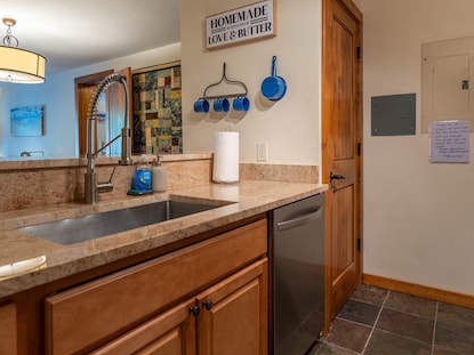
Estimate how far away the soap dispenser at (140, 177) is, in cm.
154.0
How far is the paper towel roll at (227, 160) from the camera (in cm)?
189.9
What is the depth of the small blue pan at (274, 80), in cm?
192.3
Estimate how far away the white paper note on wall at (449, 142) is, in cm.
221.7
